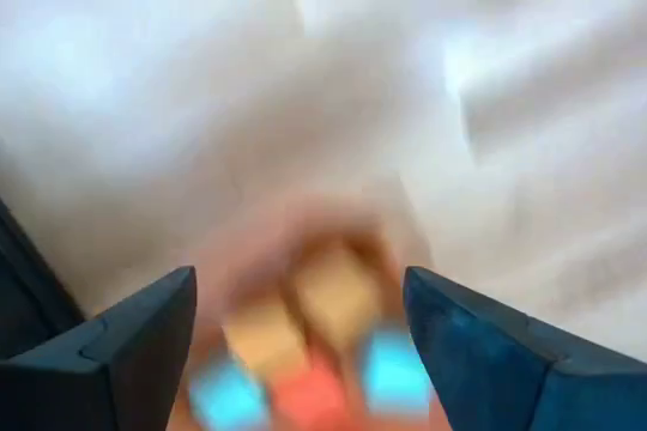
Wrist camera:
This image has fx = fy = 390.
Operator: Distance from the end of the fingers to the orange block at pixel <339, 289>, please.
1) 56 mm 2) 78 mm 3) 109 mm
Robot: 2
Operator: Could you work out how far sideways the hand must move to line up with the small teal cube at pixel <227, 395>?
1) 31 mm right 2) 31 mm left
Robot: 2
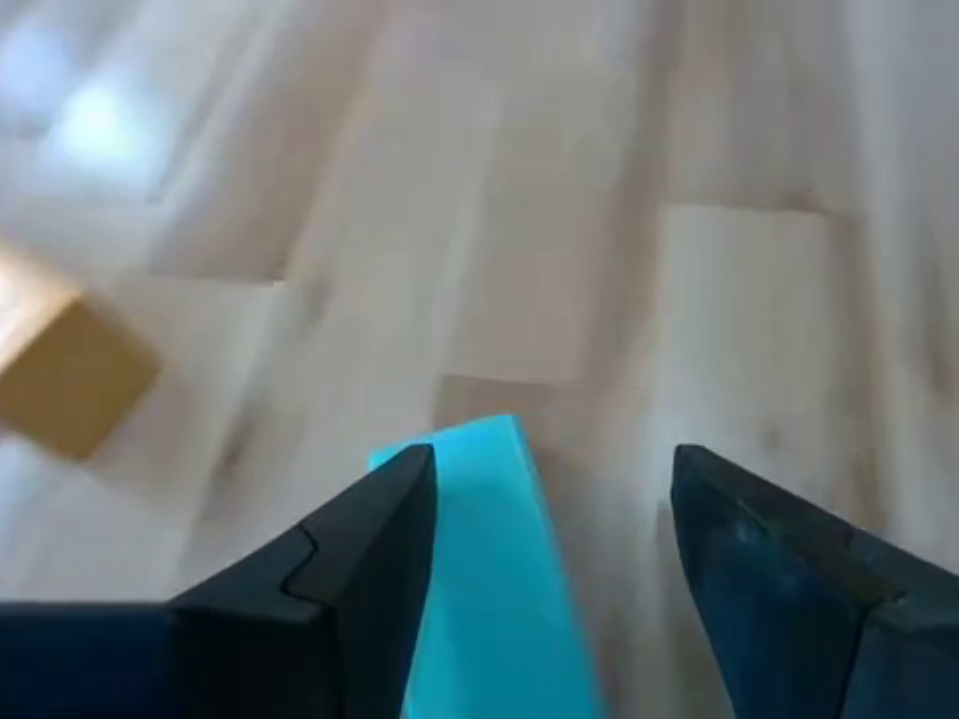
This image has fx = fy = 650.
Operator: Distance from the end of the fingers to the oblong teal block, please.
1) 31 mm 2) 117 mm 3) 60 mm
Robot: 1
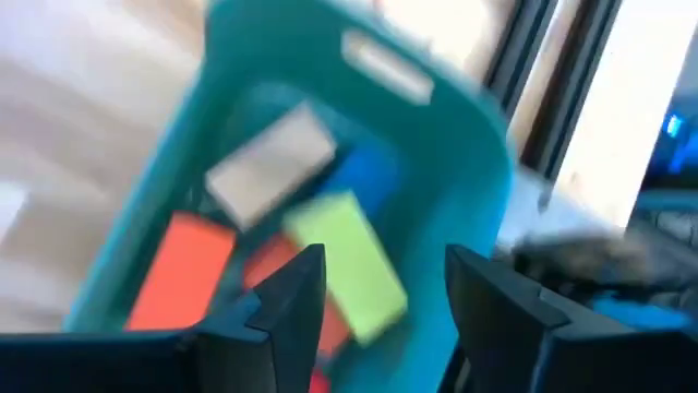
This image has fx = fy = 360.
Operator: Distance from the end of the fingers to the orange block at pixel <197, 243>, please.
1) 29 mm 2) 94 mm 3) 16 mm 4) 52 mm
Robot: 2
